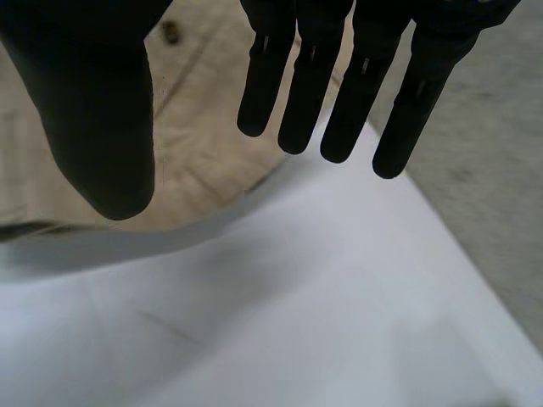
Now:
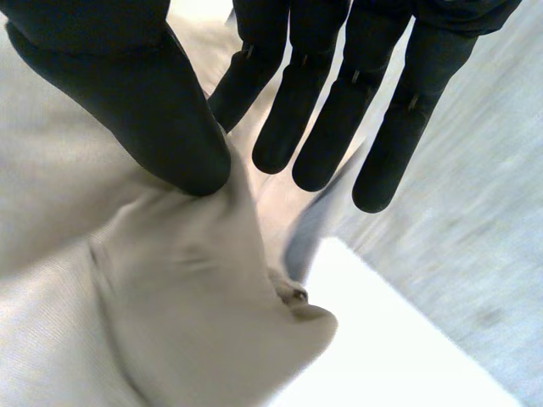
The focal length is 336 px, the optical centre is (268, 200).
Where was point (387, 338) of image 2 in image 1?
[370, 177]
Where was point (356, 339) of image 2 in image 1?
[344, 171]
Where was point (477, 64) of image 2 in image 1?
out of view
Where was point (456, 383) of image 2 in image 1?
[415, 218]
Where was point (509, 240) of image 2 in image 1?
[504, 108]
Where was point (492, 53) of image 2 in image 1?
out of view
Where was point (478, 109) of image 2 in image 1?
out of view
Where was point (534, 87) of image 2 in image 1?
out of view
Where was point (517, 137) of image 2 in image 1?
out of view
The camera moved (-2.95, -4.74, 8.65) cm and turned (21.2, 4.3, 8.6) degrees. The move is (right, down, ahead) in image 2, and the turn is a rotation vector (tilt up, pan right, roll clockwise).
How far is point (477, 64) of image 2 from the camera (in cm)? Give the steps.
Same point in image 1: out of view, so can't triangulate
Depth ~ 48.3 cm
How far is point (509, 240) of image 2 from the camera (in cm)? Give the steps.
Same point in image 1: (504, 108)
Lens distortion: small
With the camera's turn undone = (504, 108) rotated by (-21.2, -4.3, -8.6) degrees = (453, 206)
Shift in x = 453 - 509 = -56 px
Pixels from centre = 453 - 268 = 185 px
Depth = (focal length * move right - pixels from centre * move ahead) / shift = (336 * (-2.95) - 185 * 8.65) / (-56) = (-991.2 - 1600.25) / (-56) = -2591.45 / (-56) = 46.3 cm
